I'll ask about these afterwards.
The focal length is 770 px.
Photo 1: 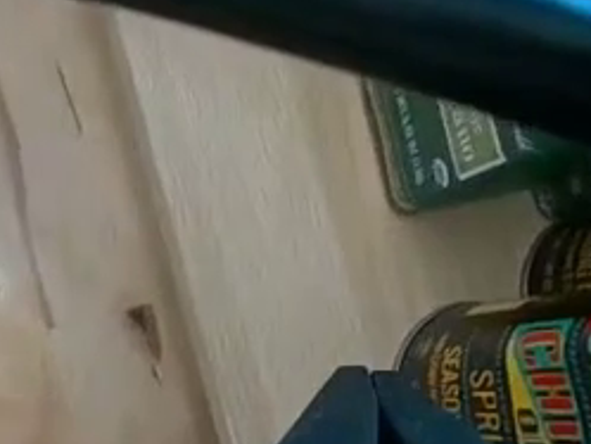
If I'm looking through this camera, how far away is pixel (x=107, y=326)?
8.5 inches
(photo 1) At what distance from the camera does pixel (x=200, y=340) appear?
7.2 inches
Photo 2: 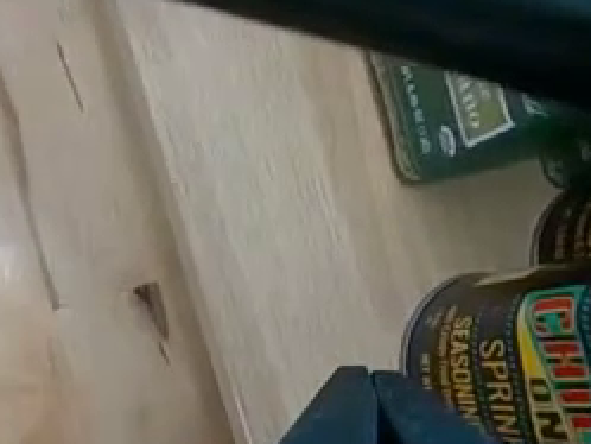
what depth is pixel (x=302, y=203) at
7.6 inches
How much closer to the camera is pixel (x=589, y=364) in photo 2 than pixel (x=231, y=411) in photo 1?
1.7 inches
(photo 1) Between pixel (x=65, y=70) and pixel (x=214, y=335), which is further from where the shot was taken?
pixel (x=65, y=70)
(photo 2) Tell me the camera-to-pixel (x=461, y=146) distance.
6.9 inches
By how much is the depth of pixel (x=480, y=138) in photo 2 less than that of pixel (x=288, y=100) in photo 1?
1.2 inches
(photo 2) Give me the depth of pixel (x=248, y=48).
7.7 inches
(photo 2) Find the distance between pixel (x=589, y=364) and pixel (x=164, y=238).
5.0 inches
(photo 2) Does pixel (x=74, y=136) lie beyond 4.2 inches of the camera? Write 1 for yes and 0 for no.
1
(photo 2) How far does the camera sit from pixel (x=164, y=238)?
8.8 inches
